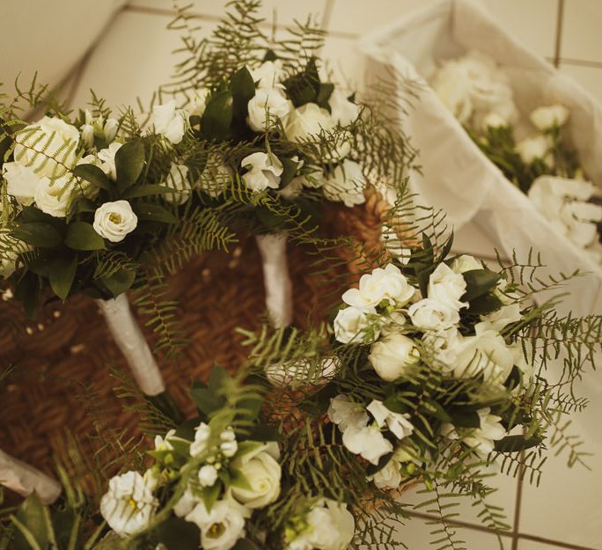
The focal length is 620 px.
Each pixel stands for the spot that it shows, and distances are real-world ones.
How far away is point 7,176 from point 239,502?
0.37 meters

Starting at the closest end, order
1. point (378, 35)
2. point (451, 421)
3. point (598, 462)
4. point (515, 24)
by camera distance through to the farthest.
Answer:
1. point (451, 421)
2. point (598, 462)
3. point (378, 35)
4. point (515, 24)

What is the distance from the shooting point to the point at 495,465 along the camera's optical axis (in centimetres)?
75

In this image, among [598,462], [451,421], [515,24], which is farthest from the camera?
[515,24]

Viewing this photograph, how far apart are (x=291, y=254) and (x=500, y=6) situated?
740mm

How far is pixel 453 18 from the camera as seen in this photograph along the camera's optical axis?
108 centimetres

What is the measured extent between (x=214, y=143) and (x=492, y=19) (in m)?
0.61

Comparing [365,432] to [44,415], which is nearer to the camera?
[365,432]

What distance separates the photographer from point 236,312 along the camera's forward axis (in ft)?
2.98

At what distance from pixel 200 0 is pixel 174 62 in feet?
0.58

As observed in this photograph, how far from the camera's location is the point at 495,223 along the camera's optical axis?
931 millimetres

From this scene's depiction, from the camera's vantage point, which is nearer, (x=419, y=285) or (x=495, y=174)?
(x=419, y=285)

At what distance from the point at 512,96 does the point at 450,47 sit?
15 centimetres

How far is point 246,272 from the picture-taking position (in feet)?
3.07

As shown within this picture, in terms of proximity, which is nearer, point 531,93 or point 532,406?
point 532,406

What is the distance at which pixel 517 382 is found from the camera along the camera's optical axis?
543 millimetres

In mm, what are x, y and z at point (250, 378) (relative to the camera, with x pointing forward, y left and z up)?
(625, 51, -104)

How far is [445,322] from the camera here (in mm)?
521

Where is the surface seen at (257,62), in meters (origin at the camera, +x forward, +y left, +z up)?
(0.76, 0.05, 0.26)

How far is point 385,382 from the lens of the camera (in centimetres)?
54

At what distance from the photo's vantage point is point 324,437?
59 cm

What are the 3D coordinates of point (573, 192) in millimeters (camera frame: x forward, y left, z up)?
(925, -405, 123)

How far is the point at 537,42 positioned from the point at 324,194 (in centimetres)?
73
